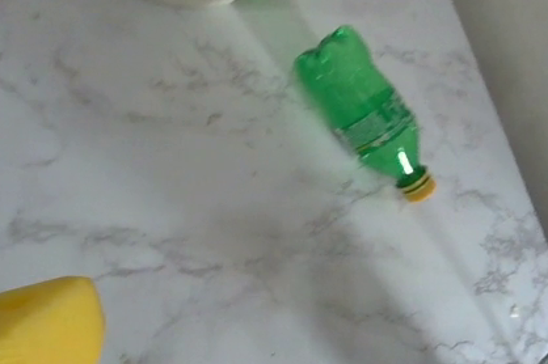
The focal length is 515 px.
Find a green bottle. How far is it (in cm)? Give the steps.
Pixel: (365, 116)
Endpoints: (319, 44), (423, 198)
Apparent span = √((423 − 319)² + (198 − 44)²) = 186 px
Real span ≈ 15.8 cm
Depth = focal length × real span / apparent span = 515 × 15.8 / 186 = 43.7 cm
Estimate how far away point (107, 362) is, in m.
0.274
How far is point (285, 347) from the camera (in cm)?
34.7
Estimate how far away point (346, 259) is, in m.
0.410
